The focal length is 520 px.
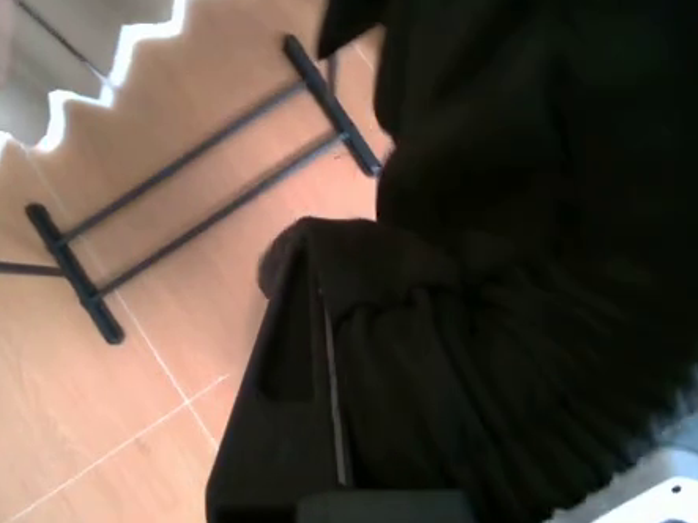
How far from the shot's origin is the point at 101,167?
122.2 centimetres

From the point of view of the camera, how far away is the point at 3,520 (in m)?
1.14

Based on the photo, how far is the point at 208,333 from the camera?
1.21m

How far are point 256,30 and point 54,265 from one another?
756 mm

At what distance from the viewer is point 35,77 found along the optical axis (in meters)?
1.10

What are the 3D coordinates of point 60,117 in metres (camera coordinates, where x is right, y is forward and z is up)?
(-0.712, 1.224, 0.357)

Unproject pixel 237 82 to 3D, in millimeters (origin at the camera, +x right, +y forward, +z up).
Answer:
(-273, 1248, 437)

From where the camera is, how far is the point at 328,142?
4.080ft

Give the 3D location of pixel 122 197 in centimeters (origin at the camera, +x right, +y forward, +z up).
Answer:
(-55.0, 121.6, 15.6)

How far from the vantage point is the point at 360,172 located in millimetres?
1250

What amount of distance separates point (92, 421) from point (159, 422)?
0.538ft

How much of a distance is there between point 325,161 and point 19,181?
2.477ft

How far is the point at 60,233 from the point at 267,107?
589 mm

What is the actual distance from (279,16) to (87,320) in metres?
0.88

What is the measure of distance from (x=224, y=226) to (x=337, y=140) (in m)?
0.34

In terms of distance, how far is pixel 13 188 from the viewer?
3.966ft

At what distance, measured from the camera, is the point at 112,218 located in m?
1.22

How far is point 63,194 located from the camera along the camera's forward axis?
47.78 inches
